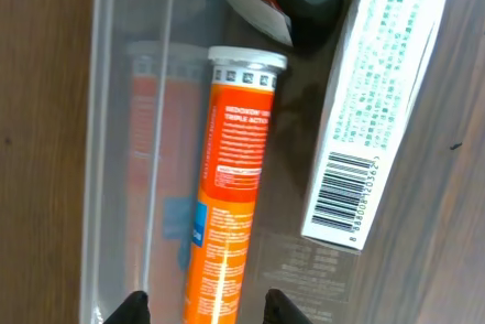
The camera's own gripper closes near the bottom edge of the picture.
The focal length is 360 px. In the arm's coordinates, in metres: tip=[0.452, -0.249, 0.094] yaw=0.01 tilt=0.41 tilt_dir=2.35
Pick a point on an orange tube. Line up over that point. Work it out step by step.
Orange tube: at (230, 193)
Going straight down, the gripper lands at: (263, 218)
Offset right in the image ≈ -0.010 m
Offset up in the image ≈ 0.018 m
Image right, in the arm's axes = (cos(yaw), sin(yaw)) = (cos(0.01), sin(0.01)) = (1.000, 0.010)
Image up, in the arm's axes = (-sin(yaw), cos(yaw)) = (-0.010, 1.000)
Move = offset right × image right + offset up × image up = -0.010 × (1.000, 0.010) + 0.018 × (-0.010, 1.000) = (-0.010, 0.018) m
New position = tip + move = (0.452, -0.249) + (-0.010, 0.018) = (0.442, -0.231) m
Distance to move = √((-0.010)² + 0.018²) = 0.021 m
Lined up before moving (within 0.02 m)? 0.021 ≥ 0.02, so no
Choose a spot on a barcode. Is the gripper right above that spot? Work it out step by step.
Barcode: at (343, 192)
Going straight down, the gripper lands at: (263, 218)
Offset right in the image ≈ 0.035 m
Offset up in the image ≈ 0.026 m
Image right, in the arm's axes = (cos(yaw), sin(yaw)) = (cos(0.01), sin(0.01)) = (1.000, 0.010)
Image up, in the arm's axes = (-sin(yaw), cos(yaw)) = (-0.010, 1.000)
Move = offset right × image right + offset up × image up = 0.035 × (1.000, 0.010) + 0.026 × (-0.010, 1.000) = (0.035, 0.026) m
New position = tip + move = (0.452, -0.249) + (0.035, 0.026) = (0.487, -0.223) m
Distance to move = √(0.035² + 0.026²) = 0.044 m
Lined up (within 0.02 m)? 0.044 ≥ 0.02, so no
